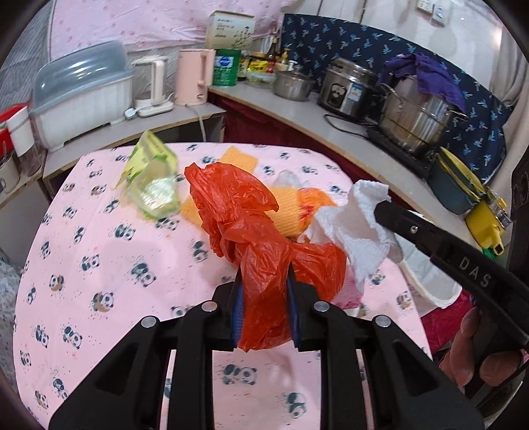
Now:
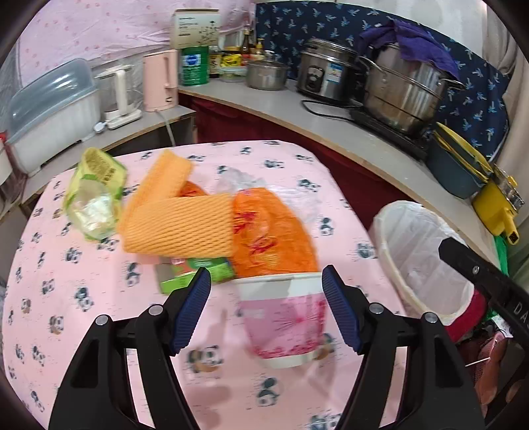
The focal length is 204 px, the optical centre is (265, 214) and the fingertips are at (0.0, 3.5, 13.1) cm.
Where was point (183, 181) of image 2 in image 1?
[250, 174]
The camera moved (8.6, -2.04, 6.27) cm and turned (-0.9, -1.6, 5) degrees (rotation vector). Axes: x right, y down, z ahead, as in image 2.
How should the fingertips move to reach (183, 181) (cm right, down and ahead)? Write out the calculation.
In image 1: (250, 174)
Lens distortion: too large to triangulate
Estimated depth ~ 24.5 cm
Right of the camera ~ -10.5 cm
Down from the camera ~ -4.3 cm
From the fingertips = (right, down, depth) - fingertips = (-10.5, -4.3, 24.5) - (0.0, 3.5, 13.1) = (-10.5, -7.8, 11.4) cm
Between the fingers? no
